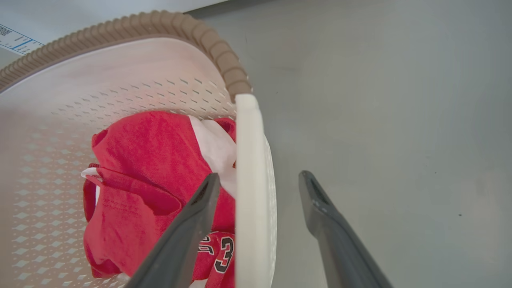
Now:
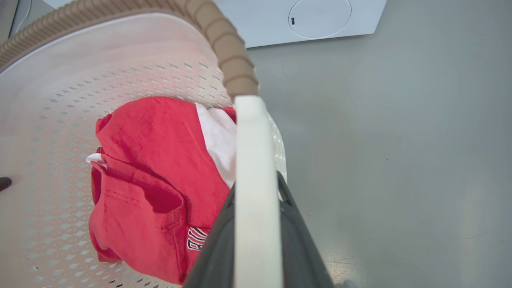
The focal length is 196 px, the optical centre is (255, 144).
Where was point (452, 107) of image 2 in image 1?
out of view
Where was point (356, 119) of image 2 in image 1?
[391, 198]
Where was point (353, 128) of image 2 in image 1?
[384, 217]
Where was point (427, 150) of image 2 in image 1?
out of view
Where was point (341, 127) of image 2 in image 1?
[359, 215]
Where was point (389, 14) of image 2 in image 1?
out of view
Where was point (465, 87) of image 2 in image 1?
out of view
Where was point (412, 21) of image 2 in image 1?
out of view
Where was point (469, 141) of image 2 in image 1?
out of view
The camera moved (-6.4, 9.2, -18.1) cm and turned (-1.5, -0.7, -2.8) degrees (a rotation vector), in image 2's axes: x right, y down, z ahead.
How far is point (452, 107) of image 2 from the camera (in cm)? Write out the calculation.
In image 1: out of view, so can't triangulate
Depth by eye: about 31.7 cm
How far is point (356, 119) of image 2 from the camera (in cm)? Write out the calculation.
In image 1: (391, 198)
Lens distortion: small
Corrected for the turn = (391, 198) rotated by (1.5, 0.7, 2.8) degrees = (391, 200)
Shift in y = 200 - 119 = 81 px
Pixels from centre = 200 - 144 = 56 px
Depth = (focal length * move down - pixels from centre * move ahead) / shift = (196 * 9.2 - 56 * (-18.1)) / 81 = (1803.2 - (-1013.6)) / 81 = 2816.8 / 81 = 34.8 cm
